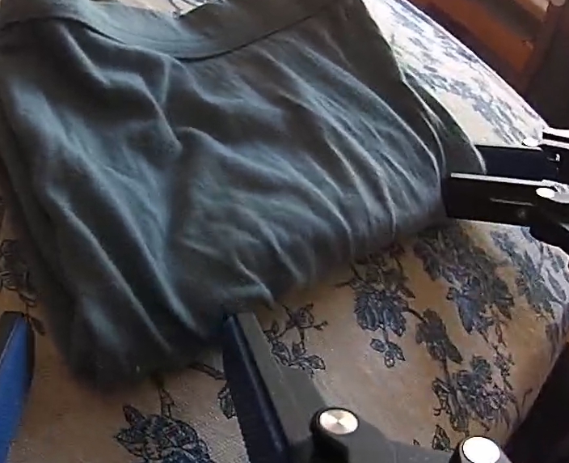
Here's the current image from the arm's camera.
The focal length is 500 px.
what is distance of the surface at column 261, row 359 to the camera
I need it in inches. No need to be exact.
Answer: About 4 in
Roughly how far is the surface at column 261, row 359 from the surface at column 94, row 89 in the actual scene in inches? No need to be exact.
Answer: About 4 in
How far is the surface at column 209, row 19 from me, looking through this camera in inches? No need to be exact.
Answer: About 8 in
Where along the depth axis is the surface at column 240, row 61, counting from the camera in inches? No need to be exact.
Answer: About 8 in
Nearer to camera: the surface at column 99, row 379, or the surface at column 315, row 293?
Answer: The surface at column 99, row 379
